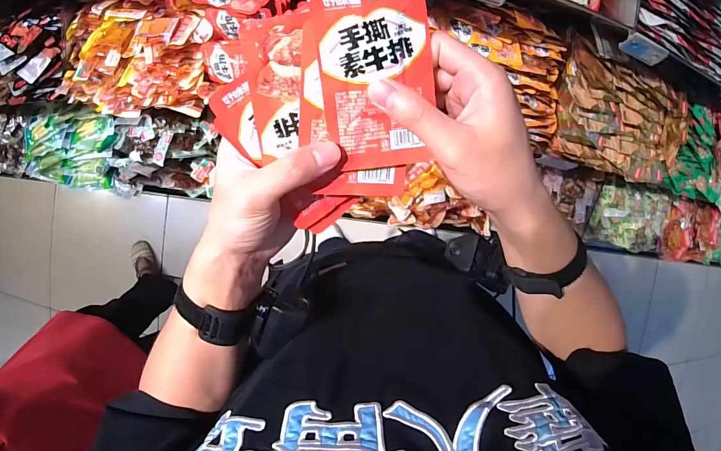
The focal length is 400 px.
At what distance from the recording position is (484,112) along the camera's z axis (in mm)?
216

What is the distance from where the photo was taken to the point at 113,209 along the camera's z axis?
4.614 ft

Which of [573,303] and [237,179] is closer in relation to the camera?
[237,179]

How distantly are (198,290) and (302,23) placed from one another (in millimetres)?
202

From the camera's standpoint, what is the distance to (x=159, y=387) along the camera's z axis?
0.30 meters

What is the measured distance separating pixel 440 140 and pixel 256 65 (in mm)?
115

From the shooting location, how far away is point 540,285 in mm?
284

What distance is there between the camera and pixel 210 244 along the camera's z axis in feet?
0.85

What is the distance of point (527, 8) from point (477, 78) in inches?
19.55

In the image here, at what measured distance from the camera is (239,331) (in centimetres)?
30.3

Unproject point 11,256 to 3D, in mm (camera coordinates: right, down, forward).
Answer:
(-1659, 164, 1348)

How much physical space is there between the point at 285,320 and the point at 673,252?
122.6 centimetres

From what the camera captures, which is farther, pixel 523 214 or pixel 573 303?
pixel 573 303

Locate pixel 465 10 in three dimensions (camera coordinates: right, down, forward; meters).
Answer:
(0.176, -0.335, 0.548)

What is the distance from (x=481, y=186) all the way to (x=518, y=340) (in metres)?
0.17

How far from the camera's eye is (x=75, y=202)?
137.2 centimetres

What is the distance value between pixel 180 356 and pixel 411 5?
312 mm

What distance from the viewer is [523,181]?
22.8 centimetres

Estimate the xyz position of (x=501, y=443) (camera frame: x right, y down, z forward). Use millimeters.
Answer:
(91, 133, 206)

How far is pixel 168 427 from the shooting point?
277 mm
